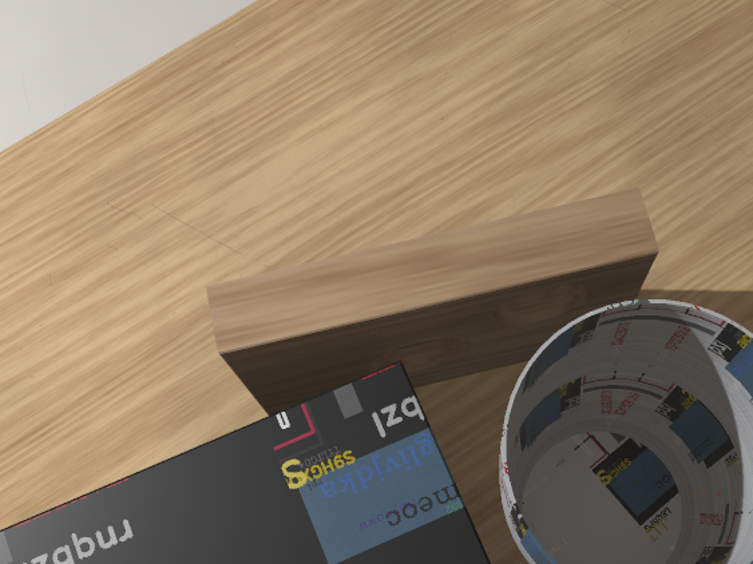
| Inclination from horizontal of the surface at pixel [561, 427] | 80 degrees |
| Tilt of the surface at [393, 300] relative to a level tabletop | 0 degrees |
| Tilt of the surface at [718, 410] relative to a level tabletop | 86 degrees |
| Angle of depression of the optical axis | 71 degrees |
